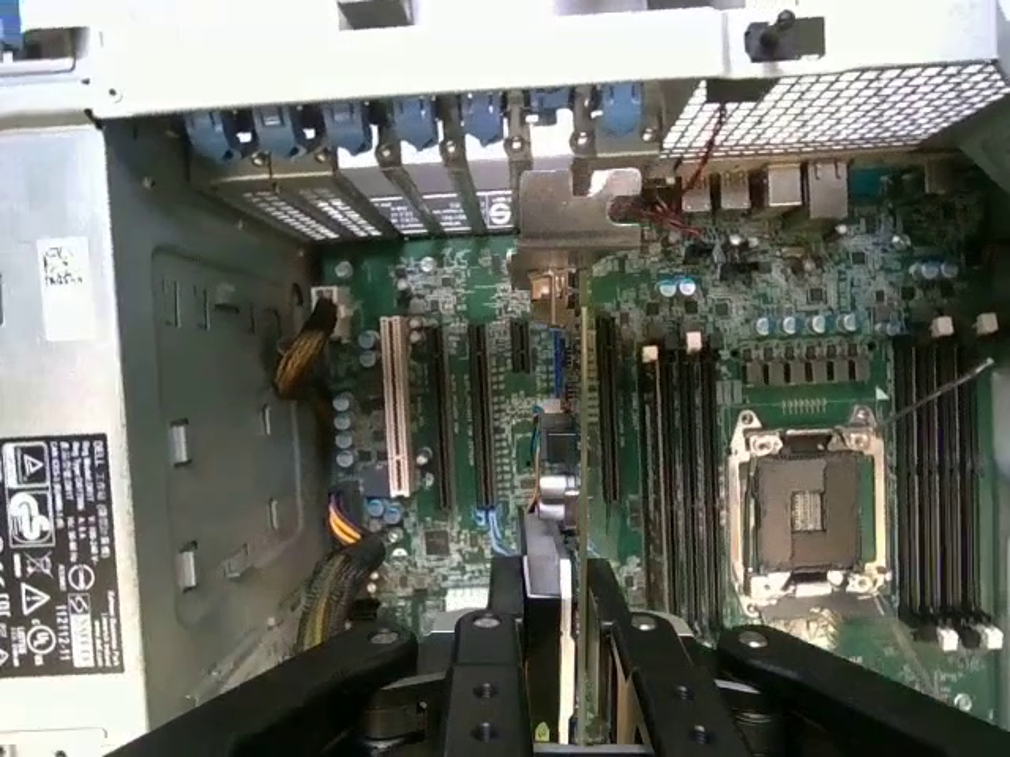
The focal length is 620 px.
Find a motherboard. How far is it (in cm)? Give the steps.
Position in the image: (783, 432)
Edge pixels: (333, 450), (990, 444)
Span in pixels = sqrt((990 - 333)^2 + (450 - 444)^2) = 657 px
Real span: about 31.9 cm
Distance = focal length * real span / span in pixels = 620 * 31.9 / 657 = 30.1 cm
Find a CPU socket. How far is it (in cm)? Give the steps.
Position in the image: (808, 488)
Edge pixels: (804, 430), (811, 595)
Span in pixels = sqrt((811 - 804)^2 + (595 - 430)^2) = 165 px
Real span: about 8.0 cm
Distance = focal length * real span / span in pixels = 620 * 8.0 / 165 = 30.1 cm
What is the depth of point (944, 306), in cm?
29.5
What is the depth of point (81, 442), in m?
0.16
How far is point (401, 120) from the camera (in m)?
0.18
